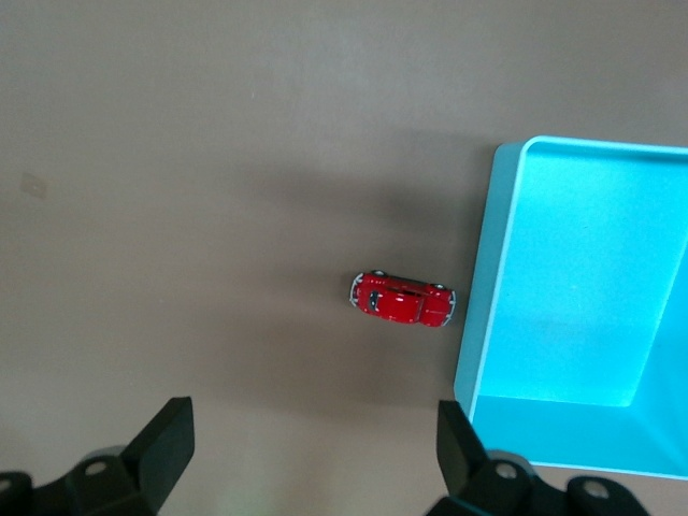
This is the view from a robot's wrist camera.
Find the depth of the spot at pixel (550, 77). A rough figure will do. 16 inches, roughly.
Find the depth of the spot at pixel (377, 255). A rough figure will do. 18 inches, roughly.
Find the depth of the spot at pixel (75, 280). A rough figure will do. 19 inches, roughly.
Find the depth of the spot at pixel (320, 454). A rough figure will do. 22 inches, roughly.
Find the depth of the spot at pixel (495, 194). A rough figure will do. 16 inches, roughly.
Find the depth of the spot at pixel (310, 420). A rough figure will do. 21 inches, roughly.
